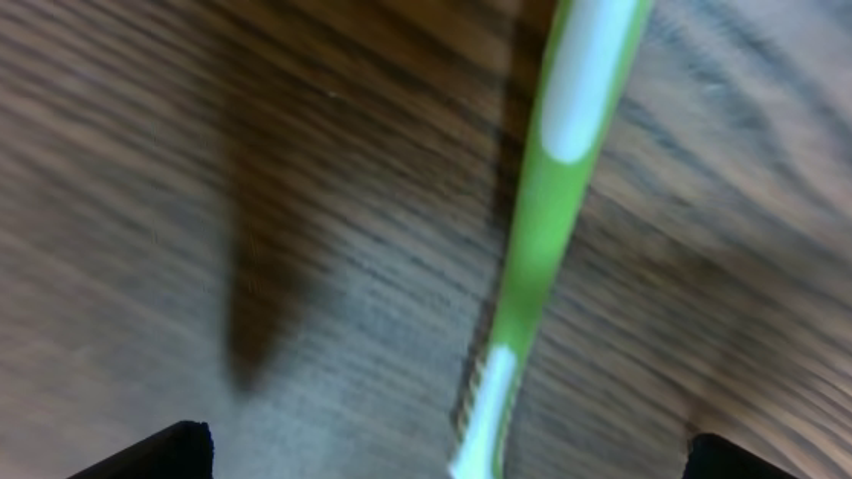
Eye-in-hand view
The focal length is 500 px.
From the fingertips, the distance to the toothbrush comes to 7.5 centimetres.
